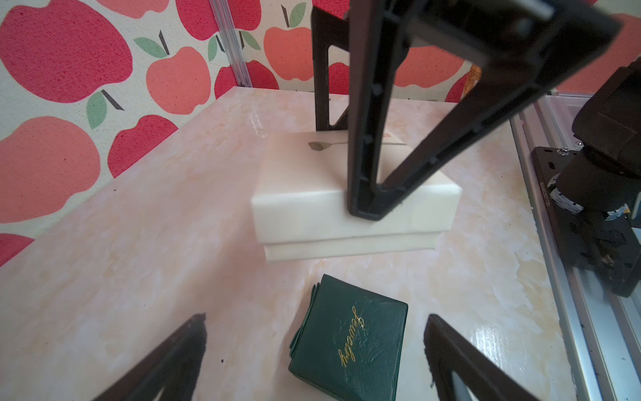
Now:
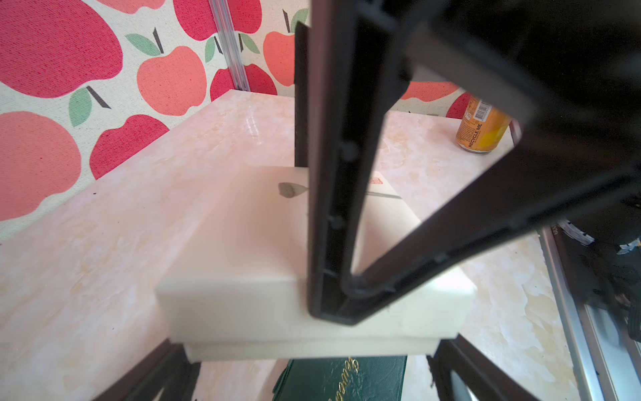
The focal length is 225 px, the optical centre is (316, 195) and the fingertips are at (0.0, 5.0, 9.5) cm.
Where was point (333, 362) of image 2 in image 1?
[341, 320]
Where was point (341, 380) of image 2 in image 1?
[348, 335]
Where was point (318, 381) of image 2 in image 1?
[329, 336]
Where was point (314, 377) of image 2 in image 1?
[325, 332]
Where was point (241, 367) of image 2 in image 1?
[260, 332]
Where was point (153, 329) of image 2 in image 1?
[179, 304]
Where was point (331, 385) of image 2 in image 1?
[340, 339]
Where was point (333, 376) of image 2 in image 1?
[341, 331]
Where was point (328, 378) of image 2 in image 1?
[337, 333]
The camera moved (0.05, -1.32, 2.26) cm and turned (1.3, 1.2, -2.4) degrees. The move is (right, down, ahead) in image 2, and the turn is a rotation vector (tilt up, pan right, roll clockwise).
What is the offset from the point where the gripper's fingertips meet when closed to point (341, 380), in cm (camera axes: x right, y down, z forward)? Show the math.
Match in image 1: (348, 335)
Lens distortion: small
Without the rotation = (348, 335) rotated by (-1.3, -1.2, 2.4) degrees = (338, 343)
Parallax in y = 343 - 380 = -37 px
Pixels from centre = 343 - 195 = 148 px
Depth = (focal length * move down - pixels from centre * move ahead) / parallax = (225 * (-1.32) - 148 * 2.26) / (-37) = (-297 - 334.48) / (-37) = -631.48 / (-37) = 17.1 cm
Right of the camera: about 1.9 cm
Down from the camera: about 13.2 cm
Offset = (right, down, depth) - fingertips = (1.9, 13.2, 17.1) - (0.0, 5.0, 9.5) = (1.9, 8.2, 7.6) cm
Between the fingers? no
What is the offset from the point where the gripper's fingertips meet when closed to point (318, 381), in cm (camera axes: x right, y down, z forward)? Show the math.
Match in image 1: (329, 336)
Lens distortion: small
Without the rotation = (329, 336) rotated by (-1.3, -1.2, 2.4) degrees = (318, 343)
Parallax in y = 343 - 381 = -38 px
Pixels from centre = 343 - 195 = 148 px
Depth = (focal length * move down - pixels from centre * move ahead) / parallax = (225 * (-1.32) - 148 * 2.26) / (-38) = (-297 - 334.48) / (-38) = -631.48 / (-38) = 16.6 cm
Right of the camera: about 0.2 cm
Down from the camera: about 12.9 cm
Offset = (right, down, depth) - fingertips = (0.2, 12.9, 16.6) - (0.0, 5.0, 9.5) = (0.2, 7.9, 7.1) cm
Between the fingers? no
